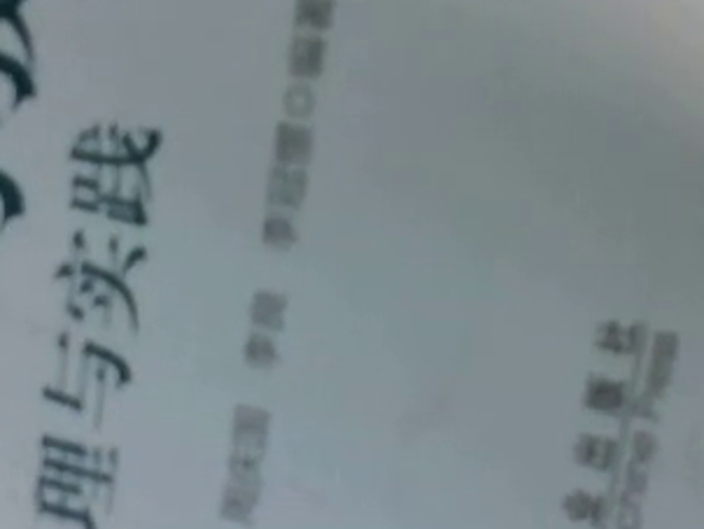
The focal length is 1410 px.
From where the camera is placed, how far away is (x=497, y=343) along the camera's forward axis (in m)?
0.12

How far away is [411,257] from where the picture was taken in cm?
12.5

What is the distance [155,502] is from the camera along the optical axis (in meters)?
0.13

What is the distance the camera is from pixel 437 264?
0.408 feet

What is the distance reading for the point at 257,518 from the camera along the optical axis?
0.13m

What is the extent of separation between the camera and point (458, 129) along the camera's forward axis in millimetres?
123

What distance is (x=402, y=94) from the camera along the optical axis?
0.406 ft
